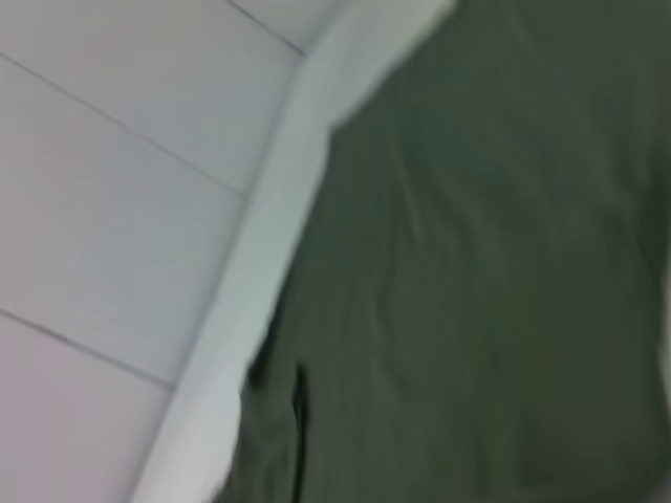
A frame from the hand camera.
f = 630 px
Query: Distance, the spot at pixel x=51, y=28 to the spot at pixel x=631, y=243 (metres)? Round it. Tell me briefly.
Result: Estimated: 1.07 m.
Query: I want to know how far the spot at pixel x=51, y=28 is from the camera. [metres] Round it. Tell me briefly.
Result: Around 1.10 m.
Query: The spot at pixel x=631, y=243: less than 0.23 m from camera?
Result: no
Query: I want to know how far the spot at pixel x=305, y=387 is from the camera. [metres] Round it. Tell me briefly.
Result: 0.59 m.
Query: the spot at pixel x=320, y=342 or the spot at pixel x=287, y=88 nearer to camera
Tell me briefly.
Result: The spot at pixel x=320, y=342, it seems.
Query: How far is the spot at pixel x=305, y=387 to the spot at pixel x=393, y=465 (metres)? Round it. Tell me briefly.
Result: Straight line: 0.19 m.
